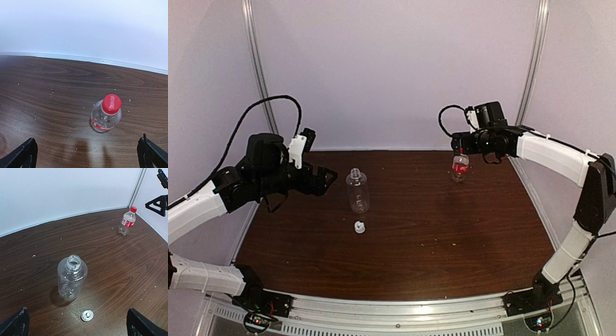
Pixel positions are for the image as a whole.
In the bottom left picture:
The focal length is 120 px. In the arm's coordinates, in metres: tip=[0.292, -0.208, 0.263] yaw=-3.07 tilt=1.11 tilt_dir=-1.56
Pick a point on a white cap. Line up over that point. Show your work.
White cap: pixel (87, 315)
Where the gripper would land: (67, 329)
Offset right in the picture ~ 0.053 m
Offset up in the picture ~ 0.042 m
Picture right, in the arm's axes = (cos(yaw), sin(yaw)) = (cos(-3.07), sin(-3.07)) = (-0.997, -0.072)
Picture up, in the arm's axes = (-sin(yaw), cos(yaw)) = (0.072, -0.997)
Move = offset right * picture right + offset up * picture up = 0.053 * (-0.997, -0.072) + 0.042 * (0.072, -0.997) = (-0.050, -0.046) m
Goal = tip + move = (0.292, -0.208) + (-0.050, -0.046) = (0.242, -0.254) m
Length of the move = sqrt((-0.050)**2 + (-0.046)**2) = 0.068 m
Lined up already (within 0.02 m)? 0.068 >= 0.02, so no
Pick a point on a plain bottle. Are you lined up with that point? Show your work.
Plain bottle: pixel (72, 281)
Where the gripper would land: (67, 329)
Offset right in the picture ~ 0.002 m
Offset up in the picture ~ 0.091 m
Picture right, in the arm's axes = (cos(yaw), sin(yaw)) = (cos(-3.07), sin(-3.07)) = (-0.997, -0.072)
Picture up, in the arm's axes = (-sin(yaw), cos(yaw)) = (0.072, -0.997)
Move = offset right * picture right + offset up * picture up = 0.002 * (-0.997, -0.072) + 0.091 * (0.072, -0.997) = (0.005, -0.091) m
Goal = tip + move = (0.292, -0.208) + (0.005, -0.091) = (0.297, -0.299) m
Length of the move = sqrt(0.005**2 + (-0.091)**2) = 0.091 m
Lined up (within 0.02 m)? 0.091 >= 0.02, so no
